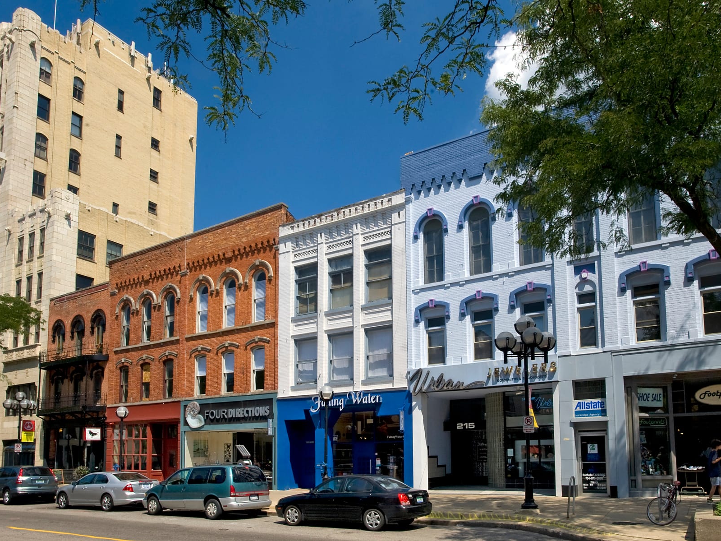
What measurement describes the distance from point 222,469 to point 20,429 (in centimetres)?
2151

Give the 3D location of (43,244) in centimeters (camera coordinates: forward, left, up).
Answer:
(4485, 1882, 155)

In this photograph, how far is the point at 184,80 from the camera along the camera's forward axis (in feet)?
28.4

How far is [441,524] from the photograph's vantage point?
18038 mm

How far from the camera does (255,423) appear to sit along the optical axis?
31.1m

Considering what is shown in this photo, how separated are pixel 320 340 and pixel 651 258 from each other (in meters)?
13.1

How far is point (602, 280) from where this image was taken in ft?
74.1

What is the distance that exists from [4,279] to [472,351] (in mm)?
34094

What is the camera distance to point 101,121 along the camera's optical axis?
53.0 metres

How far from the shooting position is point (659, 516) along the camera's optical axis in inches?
599

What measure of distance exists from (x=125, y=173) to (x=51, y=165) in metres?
5.39

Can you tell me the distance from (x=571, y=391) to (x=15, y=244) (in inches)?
1477

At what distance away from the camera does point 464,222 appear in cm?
2617

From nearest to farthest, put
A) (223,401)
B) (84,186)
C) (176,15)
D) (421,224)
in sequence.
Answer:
1. (176,15)
2. (421,224)
3. (223,401)
4. (84,186)

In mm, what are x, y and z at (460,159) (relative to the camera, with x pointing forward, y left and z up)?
(26722, -3593, 3993)

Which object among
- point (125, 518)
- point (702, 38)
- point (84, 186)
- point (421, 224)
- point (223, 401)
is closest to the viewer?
point (702, 38)

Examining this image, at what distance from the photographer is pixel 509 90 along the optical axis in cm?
1585

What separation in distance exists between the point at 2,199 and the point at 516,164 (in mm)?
41868

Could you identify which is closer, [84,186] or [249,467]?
[249,467]

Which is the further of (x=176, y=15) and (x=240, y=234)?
(x=240, y=234)

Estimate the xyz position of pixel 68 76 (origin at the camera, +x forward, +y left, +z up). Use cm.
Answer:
(5150, 1991, 1324)

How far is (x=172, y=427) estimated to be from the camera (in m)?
35.6

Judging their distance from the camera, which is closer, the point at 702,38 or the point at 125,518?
the point at 702,38
